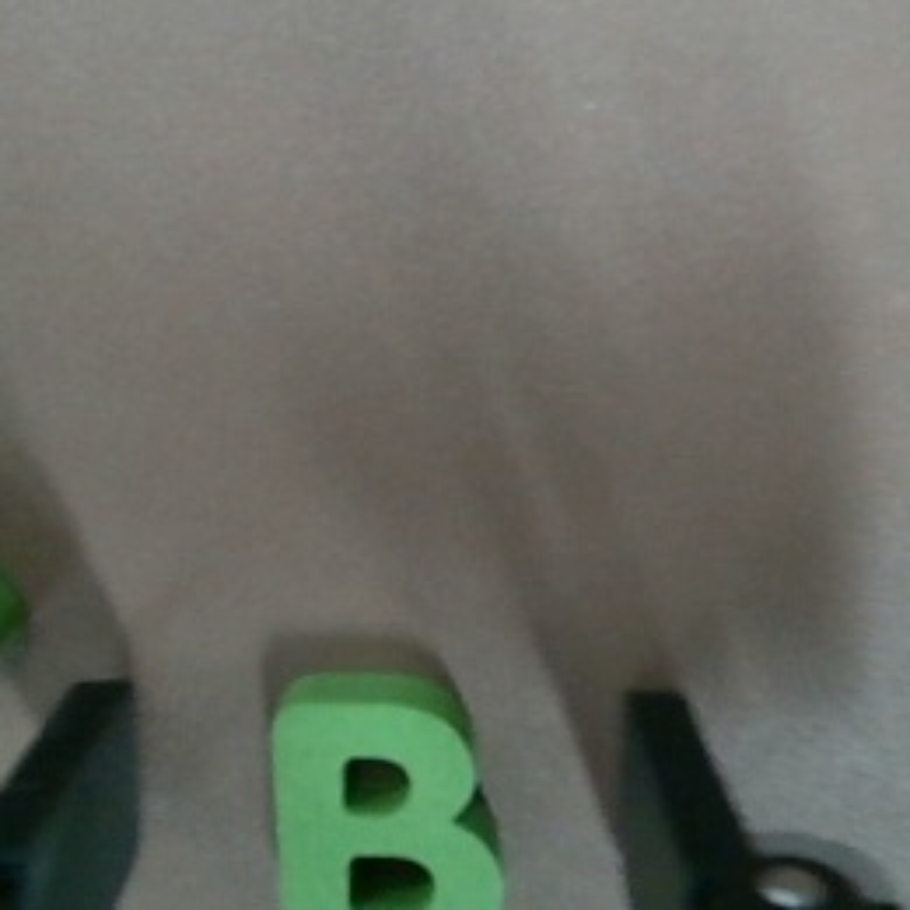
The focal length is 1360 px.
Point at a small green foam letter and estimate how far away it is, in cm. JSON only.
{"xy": [390, 859], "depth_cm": 15.4}
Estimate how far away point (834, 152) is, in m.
0.140
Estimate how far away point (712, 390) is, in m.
0.145
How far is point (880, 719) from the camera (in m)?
0.149
